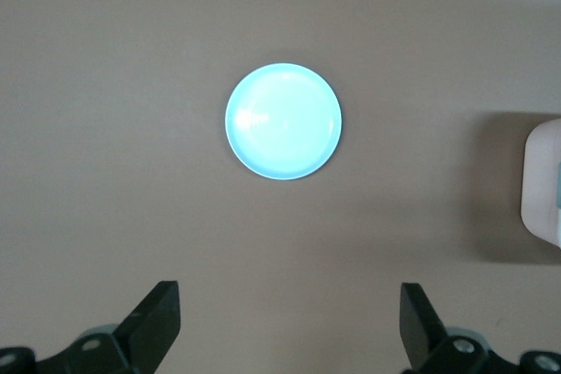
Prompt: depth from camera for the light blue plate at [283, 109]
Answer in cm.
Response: ~60.9 centimeters

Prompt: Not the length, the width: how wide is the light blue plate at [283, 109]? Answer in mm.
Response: ~185 millimeters

